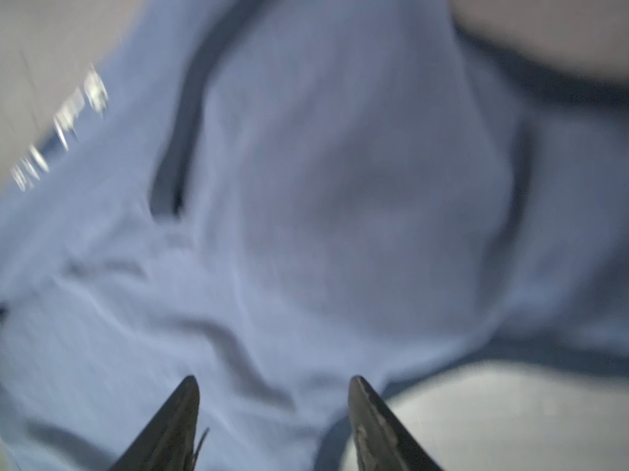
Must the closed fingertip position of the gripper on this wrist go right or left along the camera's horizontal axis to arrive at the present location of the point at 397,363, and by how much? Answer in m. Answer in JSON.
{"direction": "right", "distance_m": 0.060}

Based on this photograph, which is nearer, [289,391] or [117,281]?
[289,391]

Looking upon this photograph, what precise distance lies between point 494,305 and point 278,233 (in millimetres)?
119

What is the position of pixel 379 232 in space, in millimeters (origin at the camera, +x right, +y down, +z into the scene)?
(35, -1, 153)

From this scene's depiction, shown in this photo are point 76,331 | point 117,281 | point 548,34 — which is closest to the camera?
point 548,34

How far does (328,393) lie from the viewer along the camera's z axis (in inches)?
6.82

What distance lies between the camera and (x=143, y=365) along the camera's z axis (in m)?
0.219

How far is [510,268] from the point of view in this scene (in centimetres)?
14.0

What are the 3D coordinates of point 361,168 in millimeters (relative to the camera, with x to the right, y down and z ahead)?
(25, -35, 150)

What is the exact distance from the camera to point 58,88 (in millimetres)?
207

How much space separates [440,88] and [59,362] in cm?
42.1

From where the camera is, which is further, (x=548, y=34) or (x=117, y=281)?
(x=117, y=281)

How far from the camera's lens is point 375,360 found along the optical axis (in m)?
0.164

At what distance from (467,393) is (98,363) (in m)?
0.313

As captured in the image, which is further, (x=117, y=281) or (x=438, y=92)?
(x=117, y=281)

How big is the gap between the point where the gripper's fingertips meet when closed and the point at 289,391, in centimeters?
10.0

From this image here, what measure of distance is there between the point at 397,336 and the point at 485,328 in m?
0.042

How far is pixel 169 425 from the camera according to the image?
2.45 inches

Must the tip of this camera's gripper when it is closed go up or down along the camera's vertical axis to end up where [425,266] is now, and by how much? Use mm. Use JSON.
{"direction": "up", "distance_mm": 35}

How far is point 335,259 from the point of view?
0.161 metres

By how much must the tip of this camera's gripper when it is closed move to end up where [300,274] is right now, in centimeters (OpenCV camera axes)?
(0.4, -2.8, 7.4)

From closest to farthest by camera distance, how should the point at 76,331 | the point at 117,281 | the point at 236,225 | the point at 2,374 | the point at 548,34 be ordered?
the point at 548,34 → the point at 236,225 → the point at 117,281 → the point at 76,331 → the point at 2,374

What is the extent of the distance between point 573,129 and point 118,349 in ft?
1.114

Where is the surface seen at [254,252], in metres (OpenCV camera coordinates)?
(-0.041, 0.011, 0.173)

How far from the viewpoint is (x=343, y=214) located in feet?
0.513

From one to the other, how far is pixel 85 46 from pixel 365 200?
251 mm

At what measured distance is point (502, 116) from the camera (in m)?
0.132
